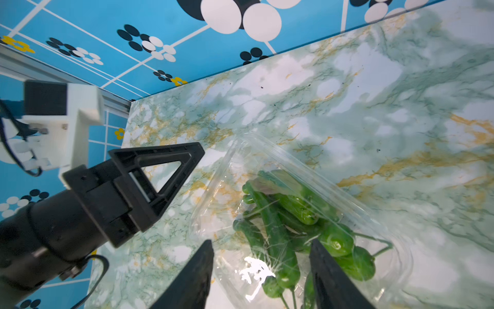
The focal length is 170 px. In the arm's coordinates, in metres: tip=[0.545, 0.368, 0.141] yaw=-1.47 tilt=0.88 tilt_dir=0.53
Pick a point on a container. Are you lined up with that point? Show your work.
Container: pixel (256, 161)
Spot straight below the gripper: (292, 235)
Gap right in the picture ≈ -0.061 m
Gap up in the picture ≈ 0.082 m
Picture right, in the arm's axes = (cos(yaw), sin(yaw)) = (cos(-1.47), sin(-1.47)) = (0.101, -0.995)
Picture up, in the arm's axes = (-sin(yaw), cos(yaw)) = (0.995, 0.101)
Move = gap right · picture right + gap up · picture up = -0.061 · (0.101, -0.995) + 0.082 · (0.995, 0.101) = (0.075, 0.069) m
Goal = tip + move = (0.545, 0.368) + (0.075, 0.069) = (0.620, 0.437) m
Length of the move = √(0.075² + 0.069²) = 0.102 m
Lined up (within 0.02 m)? 0.102 ≥ 0.02, so no
